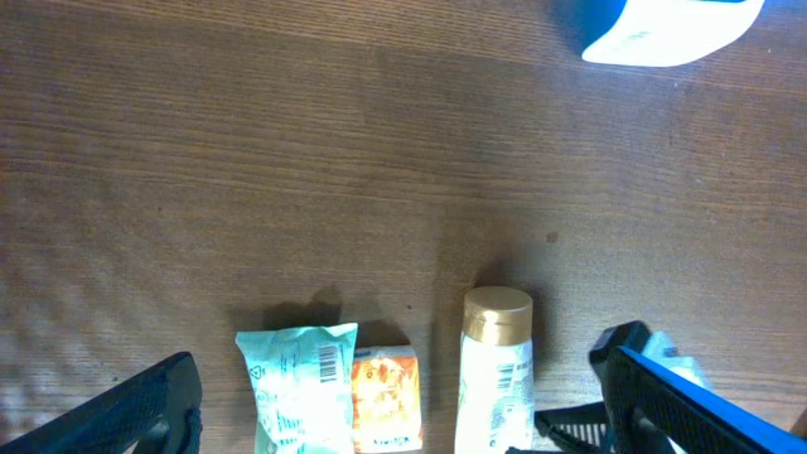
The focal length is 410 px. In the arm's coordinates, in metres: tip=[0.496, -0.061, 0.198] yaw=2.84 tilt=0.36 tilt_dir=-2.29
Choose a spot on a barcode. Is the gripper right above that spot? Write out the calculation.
Barcode: pixel (329, 365)
Where the gripper would land: (361, 236)
Gap right in the image ≈ -0.023 m
Gap up in the image ≈ -0.081 m
Image right, in the arm's axes = (cos(yaw), sin(yaw)) = (cos(2.84), sin(2.84)) = (-0.955, 0.297)
Image up, in the arm's axes = (-sin(yaw), cos(yaw)) = (-0.297, -0.955)
Move = gap right × image right + gap up × image up = -0.023 × (-0.955, 0.297) + (-0.081) × (-0.297, -0.955) = (0.046, 0.071) m
Target = tip + move = (0.496, -0.061) + (0.046, 0.071) = (0.542, 0.010) m
Length of the move = √(0.046² + 0.071²) = 0.085 m
Lined up (within 0.02 m)? 0.085 ≥ 0.02, so no
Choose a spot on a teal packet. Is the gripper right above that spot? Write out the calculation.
Teal packet: pixel (298, 358)
Where the gripper would land: (361, 236)
Gap right in the image ≈ -0.043 m
Gap up in the image ≈ -0.076 m
Image right, in the arm's axes = (cos(yaw), sin(yaw)) = (cos(2.84), sin(2.84)) = (-0.955, 0.297)
Image up, in the arm's axes = (-sin(yaw), cos(yaw)) = (-0.297, -0.955)
Move = gap right × image right + gap up × image up = -0.043 × (-0.955, 0.297) + (-0.076) × (-0.297, -0.955) = (0.064, 0.060) m
Target = tip + move = (0.496, -0.061) + (0.064, 0.060) = (0.560, -0.001) m
Length of the move = √(0.064² + 0.060²) = 0.088 m
Lined up (within 0.02 m)? 0.088 ≥ 0.02, so no
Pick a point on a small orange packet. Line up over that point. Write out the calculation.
Small orange packet: pixel (385, 376)
Where the gripper would land: (361, 236)
Gap right in the image ≈ 0.015 m
Gap up in the image ≈ -0.096 m
Image right, in the arm's axes = (cos(yaw), sin(yaw)) = (cos(2.84), sin(2.84)) = (-0.955, 0.297)
Image up, in the arm's axes = (-sin(yaw), cos(yaw)) = (-0.297, -0.955)
Move = gap right × image right + gap up × image up = 0.015 × (-0.955, 0.297) + (-0.096) × (-0.297, -0.955) = (0.014, 0.096) m
Target = tip + move = (0.496, -0.061) + (0.014, 0.096) = (0.510, 0.035) m
Length of the move = √(0.014² + 0.096²) = 0.097 m
Lined up before the move (within 0.02 m)? 0.097 ≥ 0.02, so no
